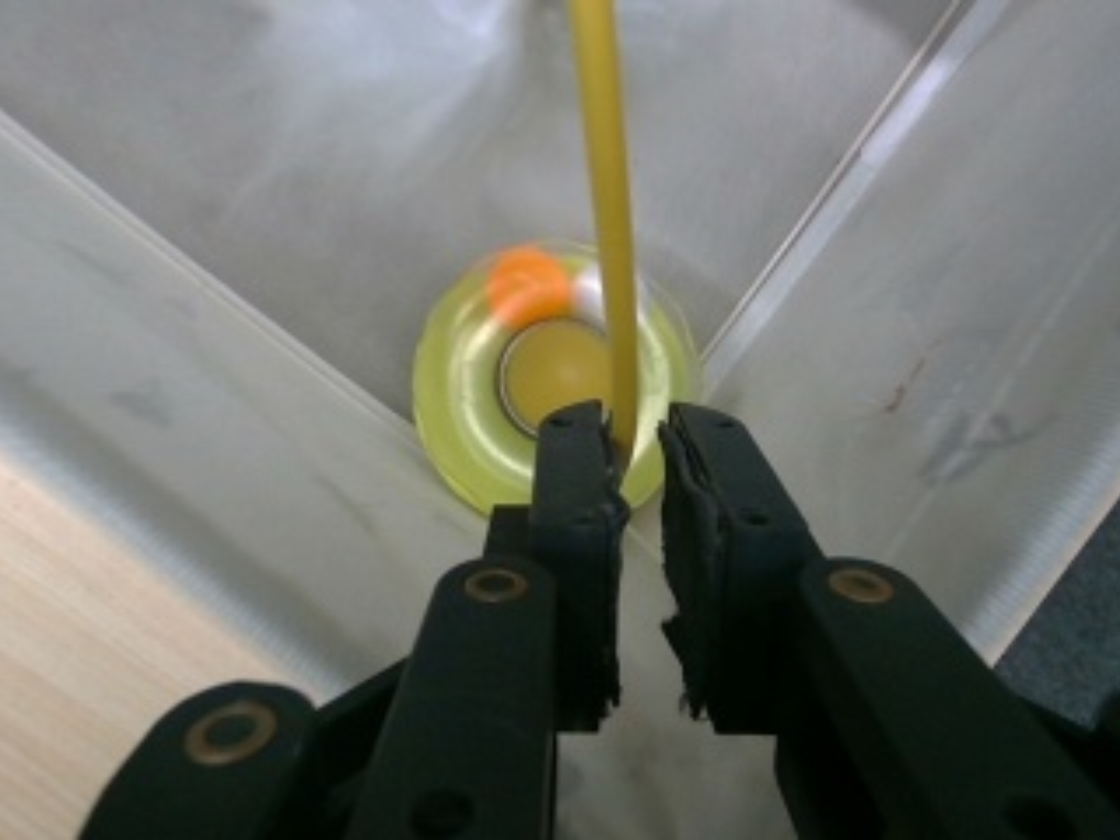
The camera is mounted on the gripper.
**Question:** Edge to edge, how wide is the orange ball @ <530, 288> (millimetres)?
**Answer:** 22

